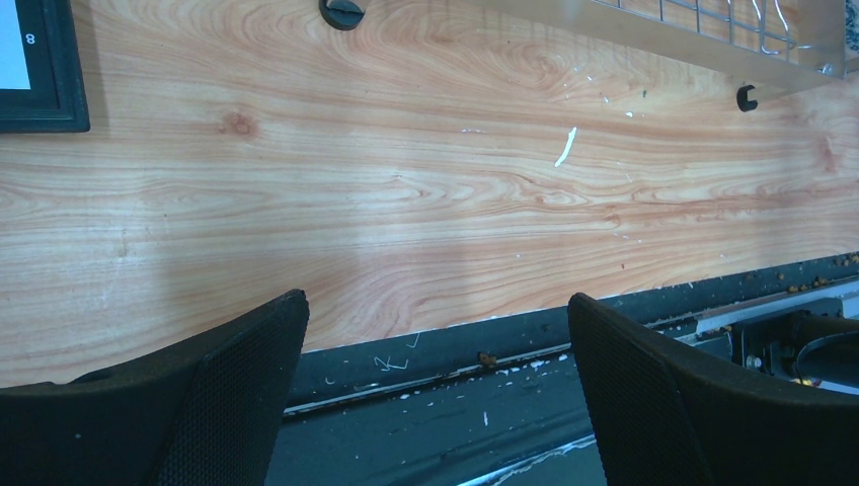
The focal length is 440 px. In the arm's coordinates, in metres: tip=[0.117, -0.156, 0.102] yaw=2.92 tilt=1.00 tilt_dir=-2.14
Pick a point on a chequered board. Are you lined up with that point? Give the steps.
Chequered board: at (46, 110)
Going straight down, the gripper lands at: (351, 286)
Gap right in the picture ~ -0.125 m
Gap up in the picture ~ 0.066 m
Picture right, in the arm's axes = (cos(yaw), sin(yaw)) = (cos(2.92), sin(2.92)) = (-0.976, 0.220)
Picture up, in the arm's axes = (-sin(yaw), cos(yaw)) = (-0.220, -0.976)
Move = gap right * picture right + gap up * picture up = -0.125 * (-0.976, 0.220) + 0.066 * (-0.220, -0.976) = (0.107, -0.092) m
Target = tip + move = (0.117, -0.156) + (0.107, -0.092) = (0.224, -0.248) m
Distance to move = sqrt(0.107**2 + (-0.092)**2) = 0.141 m
Lined up (within 0.02 m)? 0.141 >= 0.02, so no
